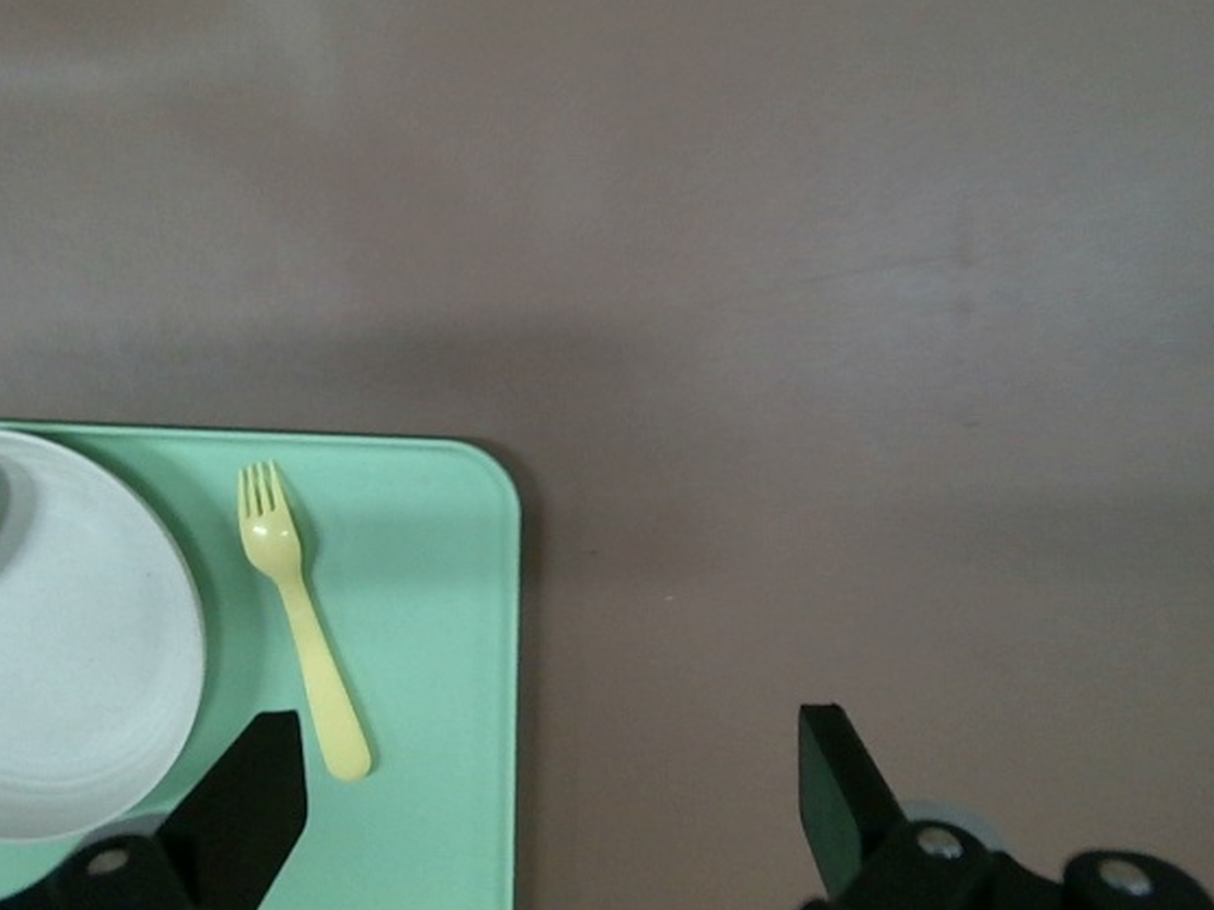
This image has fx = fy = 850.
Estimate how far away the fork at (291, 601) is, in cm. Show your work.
Real span ≈ 15.9 cm
Opposite edges: (247, 465), (349, 780)
Span in the image = √((349 - 247)² + (780 - 465)²) = 331 px
Distance from the camera = focal length × real span / span in the image = 850 × 15.9 / 331 = 40.8 cm
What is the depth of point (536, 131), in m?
0.372
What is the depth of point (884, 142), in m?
0.362
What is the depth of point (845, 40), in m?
0.359
